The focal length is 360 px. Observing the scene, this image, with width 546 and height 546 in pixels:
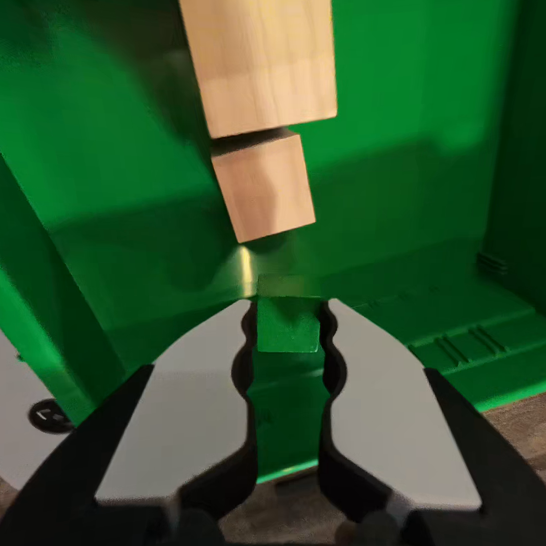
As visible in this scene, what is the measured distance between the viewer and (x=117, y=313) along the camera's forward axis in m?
0.22

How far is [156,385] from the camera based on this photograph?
0.09m

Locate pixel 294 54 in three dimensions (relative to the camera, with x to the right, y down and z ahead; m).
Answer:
(0.009, -0.075, 0.142)

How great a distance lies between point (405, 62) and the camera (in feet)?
0.65

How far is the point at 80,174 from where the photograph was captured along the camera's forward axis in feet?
0.62

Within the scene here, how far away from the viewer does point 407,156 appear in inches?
8.56

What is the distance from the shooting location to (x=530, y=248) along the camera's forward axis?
0.707 ft

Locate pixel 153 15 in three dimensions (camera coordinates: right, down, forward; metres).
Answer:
(-0.050, -0.105, 0.173)

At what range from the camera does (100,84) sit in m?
0.18

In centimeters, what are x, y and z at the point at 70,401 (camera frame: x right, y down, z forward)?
(-10.6, 7.0, 18.5)

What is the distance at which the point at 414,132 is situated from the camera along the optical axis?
0.698ft

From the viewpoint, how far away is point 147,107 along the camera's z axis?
7.29 inches
